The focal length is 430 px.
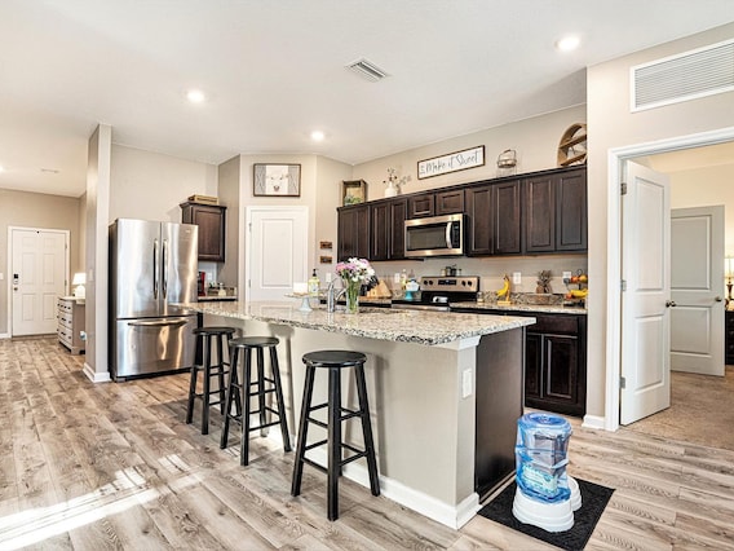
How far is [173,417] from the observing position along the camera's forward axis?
11.3 feet

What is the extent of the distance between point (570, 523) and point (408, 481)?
74cm

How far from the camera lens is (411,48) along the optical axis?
10.2 ft

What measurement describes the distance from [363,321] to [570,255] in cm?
265

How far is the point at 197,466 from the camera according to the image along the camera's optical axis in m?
2.54

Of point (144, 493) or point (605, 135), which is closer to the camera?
point (144, 493)

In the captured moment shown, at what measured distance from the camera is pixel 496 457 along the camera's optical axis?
2343 mm

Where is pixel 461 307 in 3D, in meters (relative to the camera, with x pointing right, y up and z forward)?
(0.94, -0.32, 4.25)

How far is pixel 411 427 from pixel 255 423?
150 centimetres

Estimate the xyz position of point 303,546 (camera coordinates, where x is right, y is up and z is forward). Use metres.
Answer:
(-0.27, -1.13, 1.77)

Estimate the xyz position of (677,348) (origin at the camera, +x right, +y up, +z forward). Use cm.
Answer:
(392, -92, 540)

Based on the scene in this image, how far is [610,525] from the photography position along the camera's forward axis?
6.43 feet

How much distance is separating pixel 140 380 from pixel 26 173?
14.9 feet

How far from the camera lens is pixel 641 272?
3391 millimetres

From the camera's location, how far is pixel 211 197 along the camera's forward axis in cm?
597

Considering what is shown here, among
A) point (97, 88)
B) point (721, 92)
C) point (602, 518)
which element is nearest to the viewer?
point (602, 518)

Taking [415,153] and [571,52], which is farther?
[415,153]

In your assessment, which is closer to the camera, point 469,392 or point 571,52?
point 469,392

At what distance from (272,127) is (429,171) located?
6.43ft

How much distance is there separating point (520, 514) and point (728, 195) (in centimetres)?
594

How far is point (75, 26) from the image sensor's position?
2.84 m

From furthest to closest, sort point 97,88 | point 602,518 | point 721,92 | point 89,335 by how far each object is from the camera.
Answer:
1. point 89,335
2. point 97,88
3. point 721,92
4. point 602,518

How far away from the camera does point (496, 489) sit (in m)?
2.27
